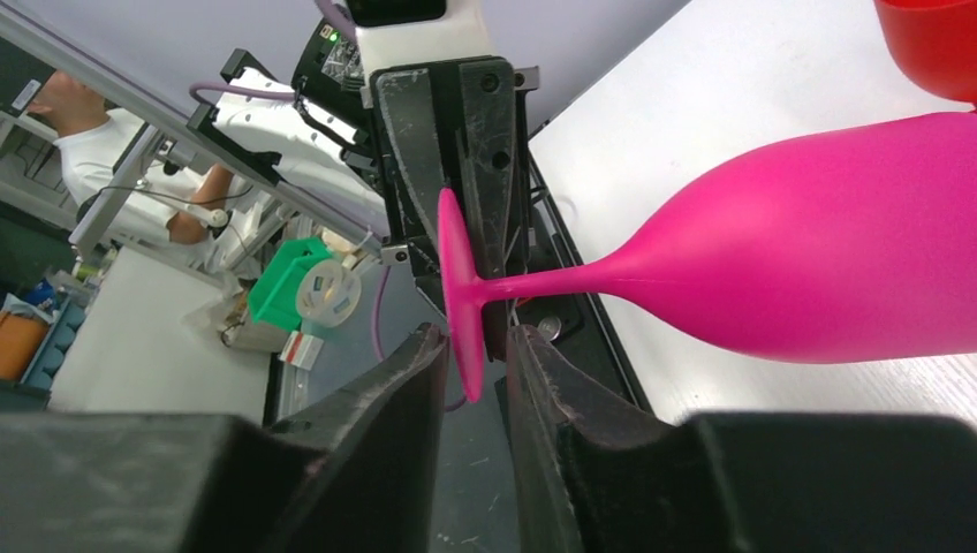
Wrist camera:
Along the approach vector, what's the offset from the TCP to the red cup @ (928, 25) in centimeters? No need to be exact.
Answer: 17
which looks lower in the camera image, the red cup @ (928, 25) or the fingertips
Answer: the fingertips
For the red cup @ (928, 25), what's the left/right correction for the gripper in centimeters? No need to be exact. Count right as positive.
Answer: +23
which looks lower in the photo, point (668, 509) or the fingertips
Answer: point (668, 509)
